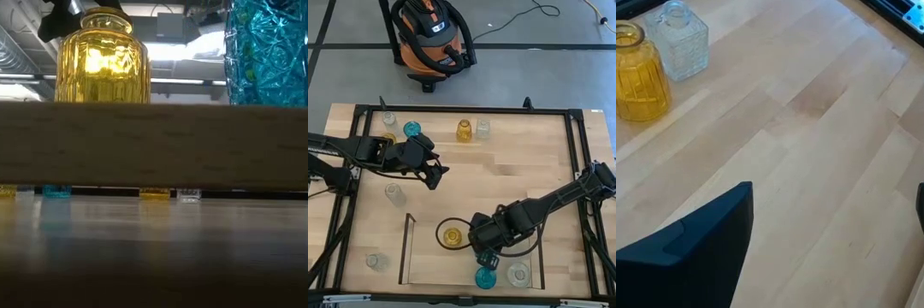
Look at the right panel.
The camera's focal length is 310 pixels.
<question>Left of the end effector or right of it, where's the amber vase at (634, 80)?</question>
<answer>Left.</answer>
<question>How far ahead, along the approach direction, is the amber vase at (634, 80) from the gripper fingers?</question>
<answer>It's 209 mm.</answer>
